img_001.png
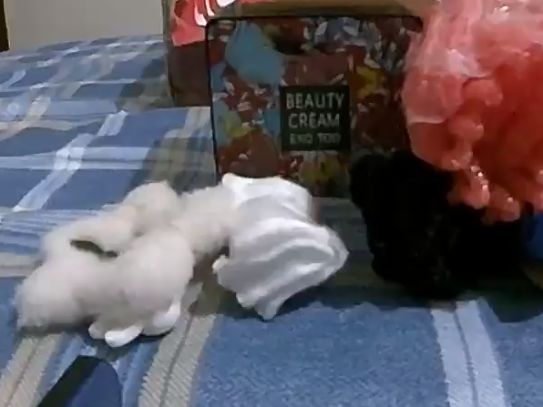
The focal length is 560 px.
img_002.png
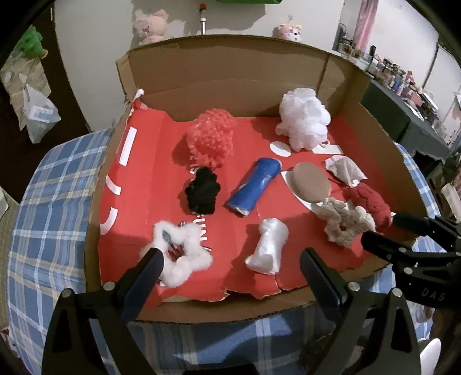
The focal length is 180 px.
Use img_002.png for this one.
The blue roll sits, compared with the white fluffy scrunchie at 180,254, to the right in the photo.
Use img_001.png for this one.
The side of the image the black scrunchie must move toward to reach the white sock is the left.
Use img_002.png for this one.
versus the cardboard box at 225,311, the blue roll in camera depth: farther
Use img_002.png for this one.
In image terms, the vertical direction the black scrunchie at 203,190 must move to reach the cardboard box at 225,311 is down.
